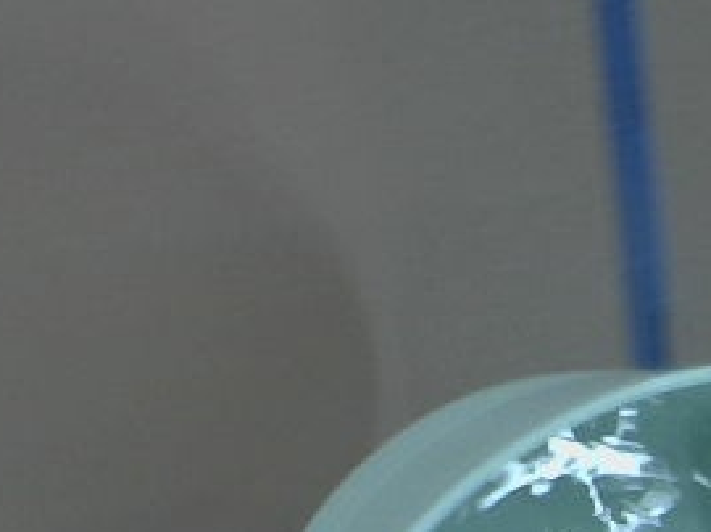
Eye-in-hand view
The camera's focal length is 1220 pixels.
What is the depth value of point column 169, row 520? Report lengths in centimetres. Just the number. 24.2
Estimate depth: point column 90, row 319. Report lengths in centimetres. Just the number. 23.0
What is the depth value of point column 90, row 435? Report lengths in centimetres. Just the number. 23.4
